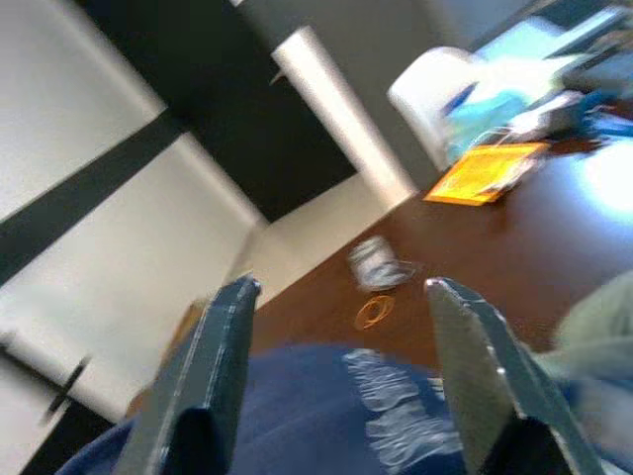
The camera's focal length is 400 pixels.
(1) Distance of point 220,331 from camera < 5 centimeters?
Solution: no
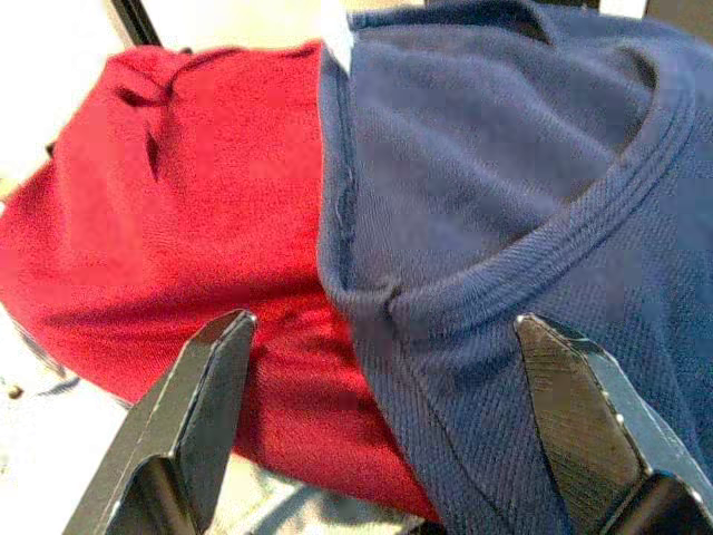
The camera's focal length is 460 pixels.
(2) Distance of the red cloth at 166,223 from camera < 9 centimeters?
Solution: no
